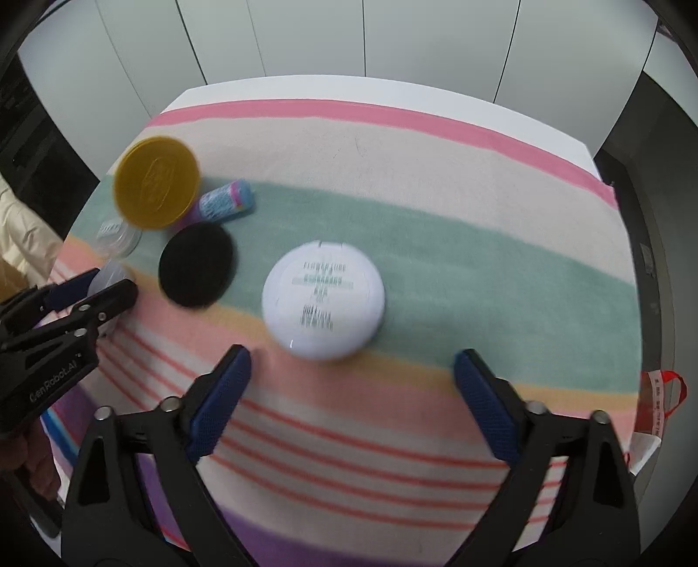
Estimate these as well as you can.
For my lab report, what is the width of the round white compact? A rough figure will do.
6 cm
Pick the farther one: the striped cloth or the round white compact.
the striped cloth
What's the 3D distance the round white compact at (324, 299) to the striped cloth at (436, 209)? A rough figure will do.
9 cm
